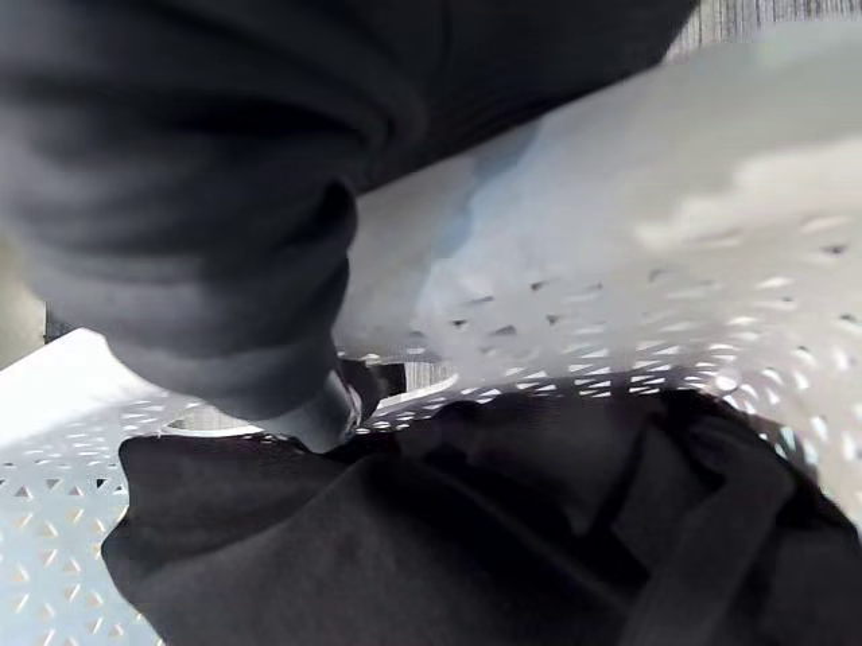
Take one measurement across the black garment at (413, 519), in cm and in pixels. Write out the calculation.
Physical size ≈ 25.6 cm
Opposite edges: (124, 519), (846, 519)
Apparent size = 846 - 124 = 722 px
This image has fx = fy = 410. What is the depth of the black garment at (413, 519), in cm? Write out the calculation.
Distance from the camera = focal length · physical size / apparent size = 410 · 25.6 / 722 = 14.5 cm
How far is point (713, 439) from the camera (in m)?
0.14
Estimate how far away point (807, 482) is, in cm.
13.0
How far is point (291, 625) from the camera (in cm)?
12.5
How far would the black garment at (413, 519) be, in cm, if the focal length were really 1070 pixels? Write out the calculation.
Distance from the camera = focal length · physical size / apparent size = 1070 · 25.6 / 722 = 37.9 cm
